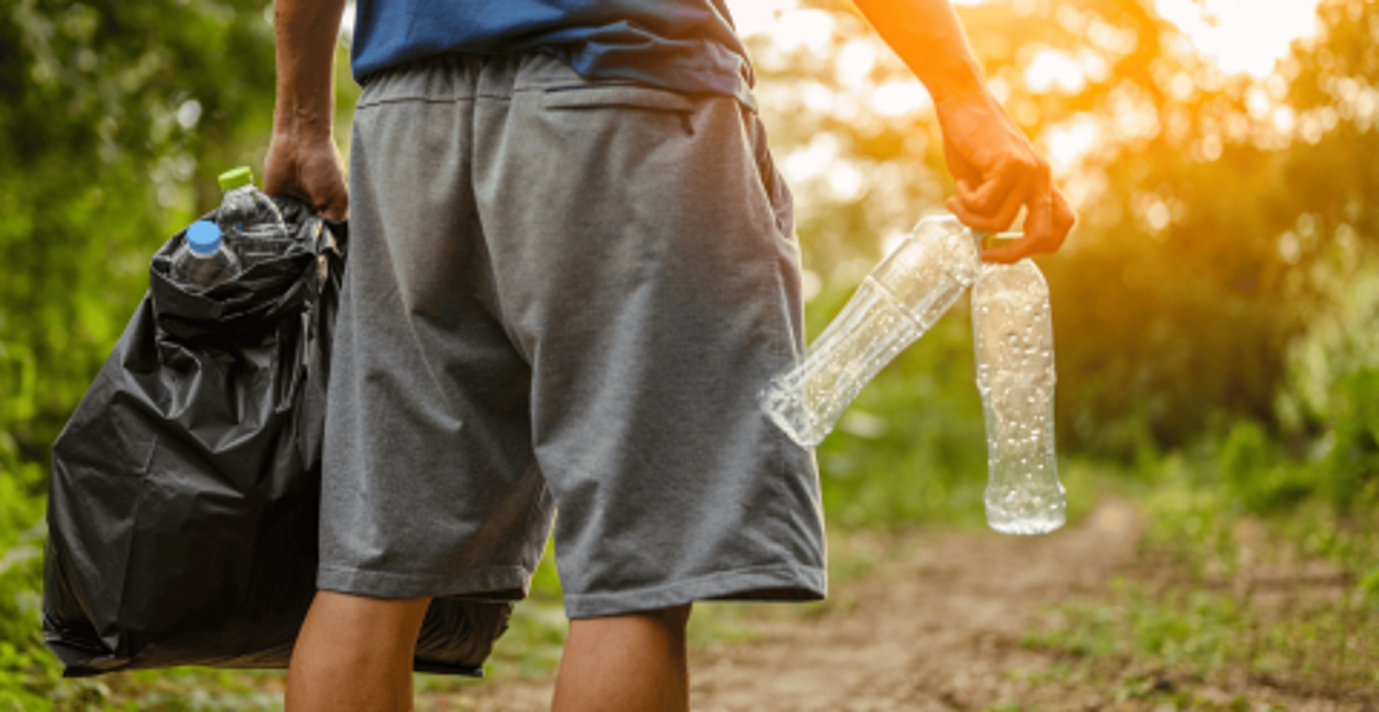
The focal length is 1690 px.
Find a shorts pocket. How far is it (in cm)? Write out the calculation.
Location: (616, 99)
Edges: (544, 96), (693, 101)
Size in the image = √((693 - 544)² + (101 - 96)²) = 149 px
Actual size ≈ 11.8 cm
Distance = focal length · actual size / size in the image = 1690 · 11.8 / 149 = 133.8 cm
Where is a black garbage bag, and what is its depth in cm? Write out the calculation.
Location: (211, 480)
Edges: (182, 664), (274, 199)
Size in the image = √((274 - 182)² + (664 - 199)²) = 474 px
Actual size ≈ 43.6 cm
Distance = focal length · actual size / size in the image = 1690 · 43.6 / 474 = 155.5 cm
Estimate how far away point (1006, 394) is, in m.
1.713
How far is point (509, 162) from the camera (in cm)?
135.7
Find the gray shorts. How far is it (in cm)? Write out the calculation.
Location: (564, 348)
Edges: (501, 55), (621, 612)
Size in the image = √((621 - 501)² + (612 - 55)²) = 570 px
Actual size ≈ 45.4 cm
Distance = focal length · actual size / size in the image = 1690 · 45.4 / 570 = 134.6 cm
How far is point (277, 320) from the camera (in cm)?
161.1
